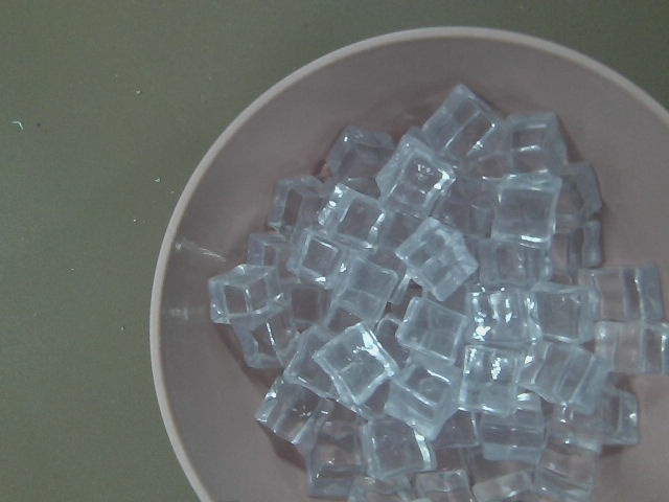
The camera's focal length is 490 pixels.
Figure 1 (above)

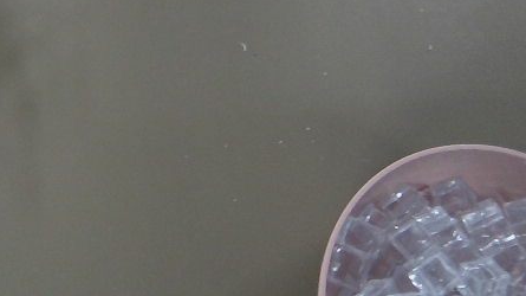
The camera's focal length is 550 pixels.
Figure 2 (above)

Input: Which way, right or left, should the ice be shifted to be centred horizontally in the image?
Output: left
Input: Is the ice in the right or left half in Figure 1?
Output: right
